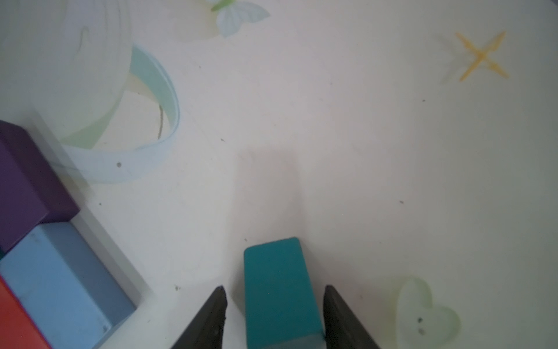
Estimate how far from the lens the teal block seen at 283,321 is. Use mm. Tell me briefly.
Around 75 mm.
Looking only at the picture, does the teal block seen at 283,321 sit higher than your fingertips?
No.
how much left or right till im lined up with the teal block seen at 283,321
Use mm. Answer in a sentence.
It comes to 3 mm right.
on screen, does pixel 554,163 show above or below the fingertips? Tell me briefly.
Pixel 554,163 appears above the fingertips in the picture.
